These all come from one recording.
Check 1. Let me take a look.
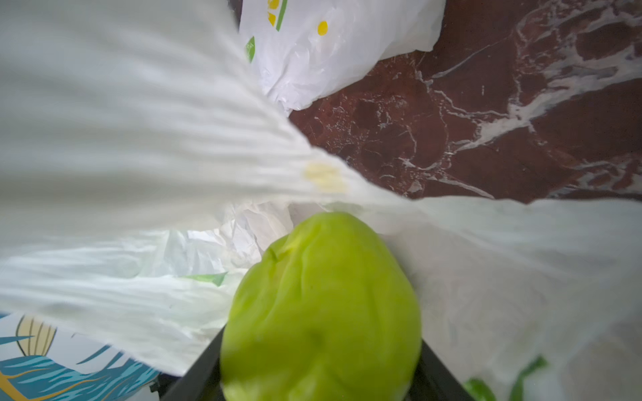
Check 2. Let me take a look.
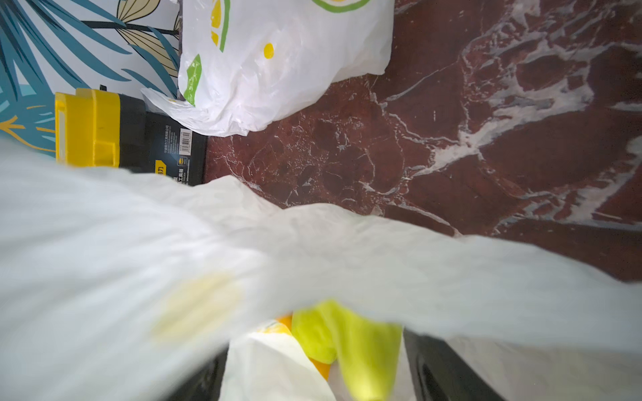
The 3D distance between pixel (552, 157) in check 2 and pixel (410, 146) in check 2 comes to 9 centimeters.
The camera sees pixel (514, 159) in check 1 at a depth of 18 centimeters.
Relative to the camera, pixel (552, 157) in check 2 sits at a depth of 15 centimeters.
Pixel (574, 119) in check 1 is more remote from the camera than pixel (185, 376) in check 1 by 9 centimeters.
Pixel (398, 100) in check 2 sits 21 centimeters from the camera.
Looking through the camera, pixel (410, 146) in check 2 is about 20 centimeters away.
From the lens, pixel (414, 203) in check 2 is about 20 centimeters away.
